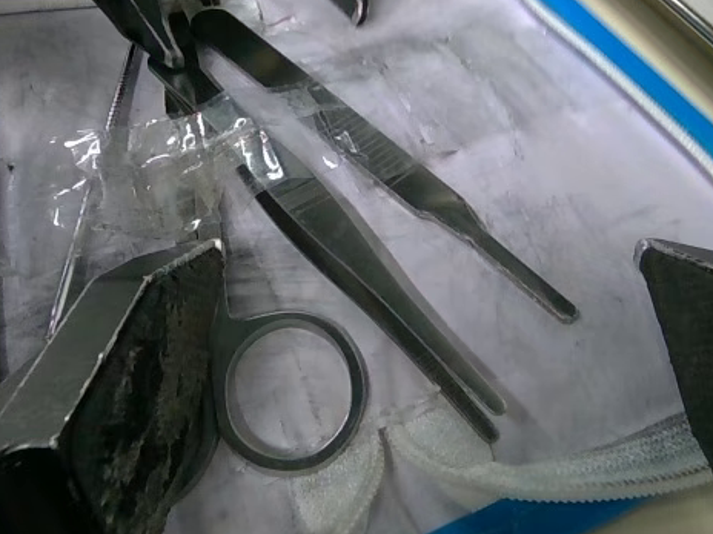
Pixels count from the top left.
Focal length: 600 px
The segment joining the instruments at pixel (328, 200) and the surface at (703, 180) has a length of eight centimetres.
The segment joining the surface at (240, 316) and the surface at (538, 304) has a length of five centimetres.
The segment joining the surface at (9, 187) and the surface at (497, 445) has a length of ten centimetres.
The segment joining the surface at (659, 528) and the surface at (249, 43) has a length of thirteen centimetres.
